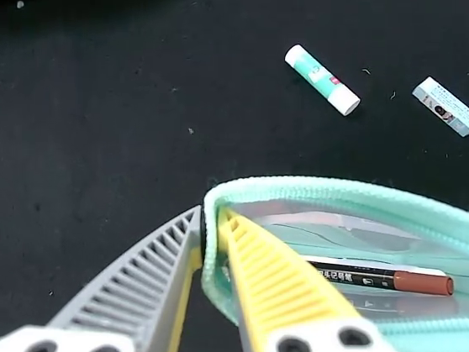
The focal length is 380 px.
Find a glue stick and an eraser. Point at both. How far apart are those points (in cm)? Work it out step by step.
Glue stick: at (321, 80), depth: about 29.6 cm
Eraser: at (447, 107), depth: about 28.8 cm
Gap across the image: about 9.5 cm
Depth gap = 29.6 - 28.8 = 0.8 cm
Total distance = sqrt(gap across the image^2 + depth gap^2) = sqrt(9.5^2 + 0.8^2) = 9.5 cm
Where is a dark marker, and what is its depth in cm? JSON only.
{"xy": [382, 280], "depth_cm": 21.5}
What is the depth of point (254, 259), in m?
0.111
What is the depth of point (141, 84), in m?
0.304
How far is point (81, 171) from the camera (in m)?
0.290
